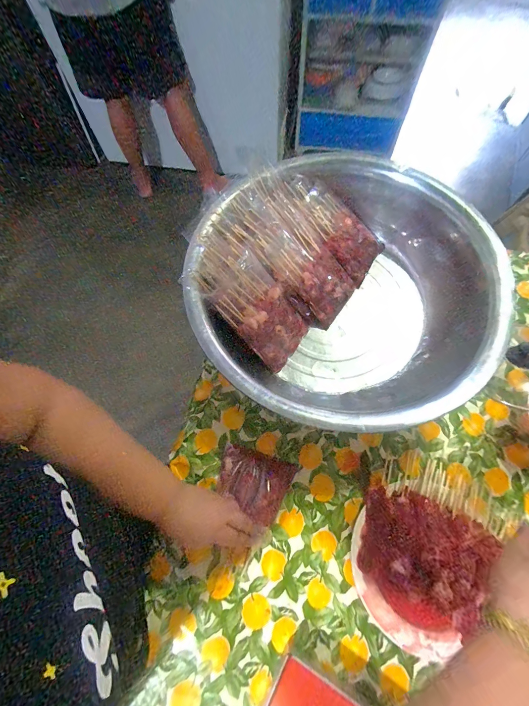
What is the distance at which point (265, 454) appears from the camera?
0.58m

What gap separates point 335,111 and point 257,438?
1865 mm

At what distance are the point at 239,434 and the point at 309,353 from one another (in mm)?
236

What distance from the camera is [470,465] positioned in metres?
0.57

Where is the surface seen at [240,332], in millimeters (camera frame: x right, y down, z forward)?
(-48, -41, 598)

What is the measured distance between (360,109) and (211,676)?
7.432 feet

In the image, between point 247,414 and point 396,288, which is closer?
point 247,414

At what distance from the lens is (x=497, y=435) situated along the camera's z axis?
59.5 cm

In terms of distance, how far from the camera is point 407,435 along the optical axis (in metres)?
0.61

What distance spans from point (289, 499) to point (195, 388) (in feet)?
0.96

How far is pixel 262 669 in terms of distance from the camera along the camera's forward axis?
1.541 ft

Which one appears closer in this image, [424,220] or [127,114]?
[127,114]

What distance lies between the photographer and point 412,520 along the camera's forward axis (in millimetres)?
490

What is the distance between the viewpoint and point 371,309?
0.71 m

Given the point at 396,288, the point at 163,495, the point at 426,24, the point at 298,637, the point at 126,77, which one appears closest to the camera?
the point at 126,77

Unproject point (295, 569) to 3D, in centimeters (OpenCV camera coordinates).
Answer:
(5.4, 37.8, 51.7)

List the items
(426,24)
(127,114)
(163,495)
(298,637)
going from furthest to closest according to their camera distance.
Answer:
1. (426,24)
2. (298,637)
3. (163,495)
4. (127,114)

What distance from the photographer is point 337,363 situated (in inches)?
26.21

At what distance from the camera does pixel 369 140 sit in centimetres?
175.4

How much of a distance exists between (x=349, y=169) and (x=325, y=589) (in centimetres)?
82.2

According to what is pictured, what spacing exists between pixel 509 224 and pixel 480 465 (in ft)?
3.33

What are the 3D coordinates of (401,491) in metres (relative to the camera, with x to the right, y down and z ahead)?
(0.244, 0.248, 0.531)

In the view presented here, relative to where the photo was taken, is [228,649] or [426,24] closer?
[228,649]
